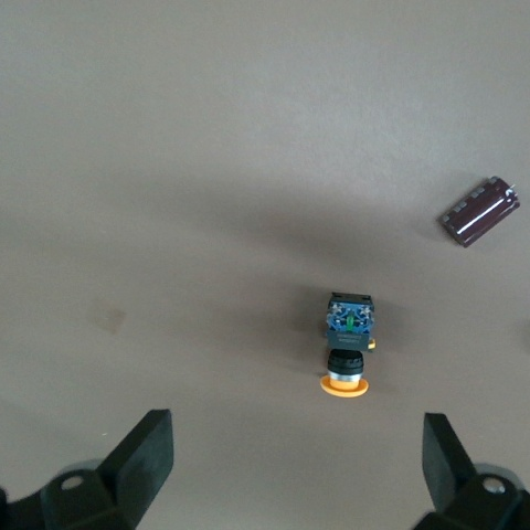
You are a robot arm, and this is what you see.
By how much should the gripper move forward to bring its tips level with the small dark component at <493, 201>? Answer in a sentence.
The forward distance from the fingertips along the gripper's pointing direction to the small dark component at <493, 201> is 15.7 cm.
Up or down in my own frame, to aim at the small dark component at <493, 201>? Answer in a sentence.
In the wrist camera image, pointing straight at the small dark component at <493, 201> requires the gripper to move up.
sideways offset the small dark component at <493, 201> vs gripper
Answer in a sentence.
The side offset from the fingertips to the small dark component at <493, 201> works out to 13.1 cm right.
